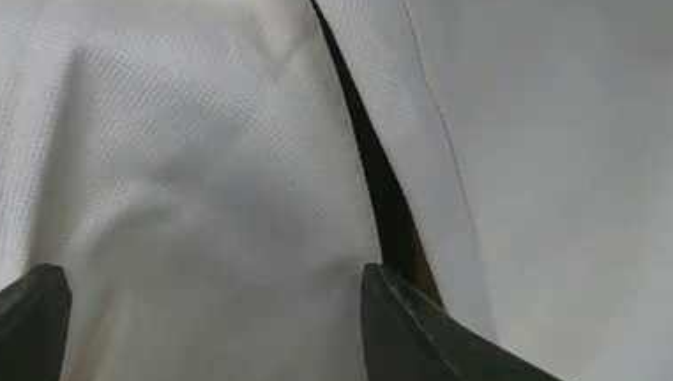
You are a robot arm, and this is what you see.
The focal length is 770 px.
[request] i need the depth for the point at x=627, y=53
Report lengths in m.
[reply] 0.181 m
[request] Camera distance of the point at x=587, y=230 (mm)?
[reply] 190 mm
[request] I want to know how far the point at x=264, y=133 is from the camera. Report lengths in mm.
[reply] 141 mm
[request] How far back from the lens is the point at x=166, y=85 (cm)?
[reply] 13.4 cm
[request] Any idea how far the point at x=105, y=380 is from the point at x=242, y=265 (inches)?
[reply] 1.6 in
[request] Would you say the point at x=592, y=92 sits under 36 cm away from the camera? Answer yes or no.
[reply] yes
